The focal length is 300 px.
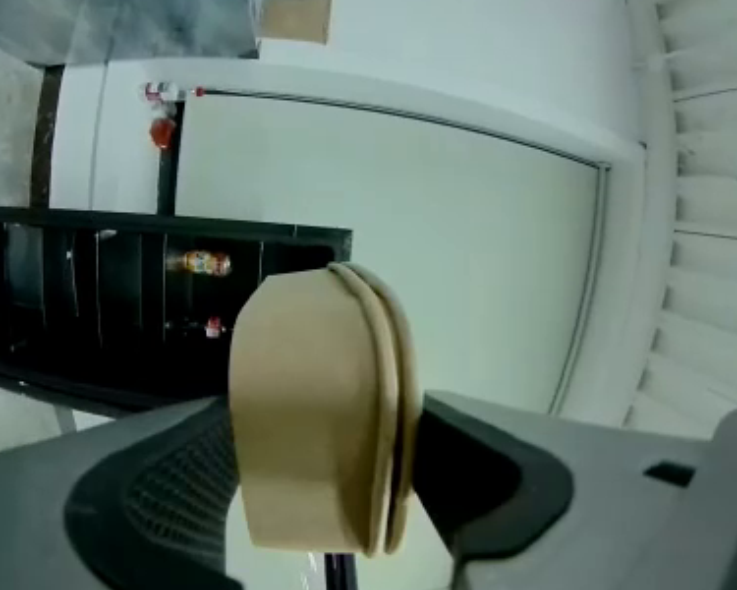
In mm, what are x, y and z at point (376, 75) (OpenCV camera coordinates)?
(49, -712, 821)

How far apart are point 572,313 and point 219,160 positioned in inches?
80.44

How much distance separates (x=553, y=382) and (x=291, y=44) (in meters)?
2.251

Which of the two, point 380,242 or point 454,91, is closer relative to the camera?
point 454,91

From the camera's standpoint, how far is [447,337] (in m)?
1.461

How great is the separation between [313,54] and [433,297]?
1.097 metres

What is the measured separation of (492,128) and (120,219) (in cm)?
141.2

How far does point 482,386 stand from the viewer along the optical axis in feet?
5.345

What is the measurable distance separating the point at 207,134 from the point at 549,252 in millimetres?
1725

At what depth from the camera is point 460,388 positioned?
1.587 m

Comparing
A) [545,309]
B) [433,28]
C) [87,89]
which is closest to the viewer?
[87,89]

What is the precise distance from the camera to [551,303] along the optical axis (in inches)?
63.16

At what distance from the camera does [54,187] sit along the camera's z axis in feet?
2.042

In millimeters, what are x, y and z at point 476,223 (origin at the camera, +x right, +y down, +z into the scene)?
(503, -319, 1328)

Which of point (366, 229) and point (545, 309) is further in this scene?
point (545, 309)

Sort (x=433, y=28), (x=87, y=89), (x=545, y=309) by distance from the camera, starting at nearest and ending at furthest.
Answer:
(x=87, y=89) < (x=433, y=28) < (x=545, y=309)

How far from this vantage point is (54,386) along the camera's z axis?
15.95 inches

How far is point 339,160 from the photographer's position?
108.1 centimetres

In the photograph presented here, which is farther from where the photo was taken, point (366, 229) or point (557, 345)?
point (557, 345)

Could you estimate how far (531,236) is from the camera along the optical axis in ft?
4.716

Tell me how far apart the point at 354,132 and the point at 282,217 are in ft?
1.471

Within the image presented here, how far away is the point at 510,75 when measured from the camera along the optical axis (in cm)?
95.3

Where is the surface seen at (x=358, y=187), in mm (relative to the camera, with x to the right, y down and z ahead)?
(-32, -427, 1136)
